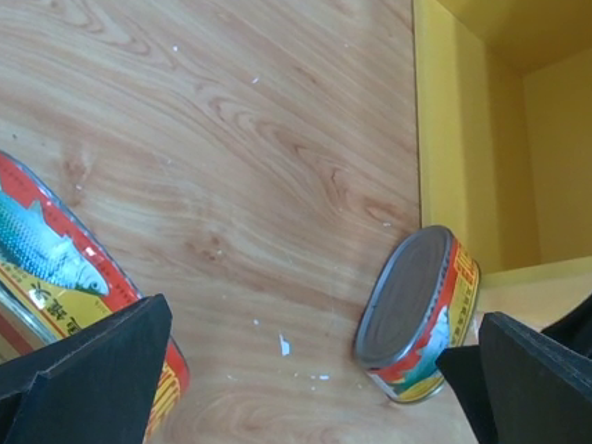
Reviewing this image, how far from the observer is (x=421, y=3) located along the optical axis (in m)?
0.578

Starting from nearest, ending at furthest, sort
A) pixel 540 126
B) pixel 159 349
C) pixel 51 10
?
pixel 159 349, pixel 51 10, pixel 540 126

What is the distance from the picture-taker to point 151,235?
316 millimetres

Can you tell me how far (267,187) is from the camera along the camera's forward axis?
385 mm

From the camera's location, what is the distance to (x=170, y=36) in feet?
1.176

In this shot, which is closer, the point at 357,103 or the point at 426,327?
the point at 426,327

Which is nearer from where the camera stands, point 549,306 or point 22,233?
point 22,233

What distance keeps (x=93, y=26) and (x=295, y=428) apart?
0.907ft

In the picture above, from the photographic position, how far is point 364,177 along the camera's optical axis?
1.519 ft

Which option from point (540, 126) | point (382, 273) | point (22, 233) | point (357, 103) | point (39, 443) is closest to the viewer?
point (39, 443)

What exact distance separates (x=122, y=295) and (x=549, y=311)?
1.411 ft

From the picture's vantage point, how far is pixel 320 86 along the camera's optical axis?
0.449 meters

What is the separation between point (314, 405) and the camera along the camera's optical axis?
1.206 feet

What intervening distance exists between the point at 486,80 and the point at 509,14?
0.075 m

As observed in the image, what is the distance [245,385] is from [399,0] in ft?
1.408

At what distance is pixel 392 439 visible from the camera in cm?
41.2

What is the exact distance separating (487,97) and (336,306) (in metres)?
0.362

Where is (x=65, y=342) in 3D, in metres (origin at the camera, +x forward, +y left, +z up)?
(0.107, 0.045, -0.024)

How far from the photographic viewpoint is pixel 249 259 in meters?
0.360

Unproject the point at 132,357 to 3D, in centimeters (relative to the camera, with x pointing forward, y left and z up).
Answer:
(12.1, 3.7, -3.0)

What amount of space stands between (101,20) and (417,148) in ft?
1.021

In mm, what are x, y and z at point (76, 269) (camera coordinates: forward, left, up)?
(215, 86, -19)

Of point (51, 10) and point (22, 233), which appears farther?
point (51, 10)
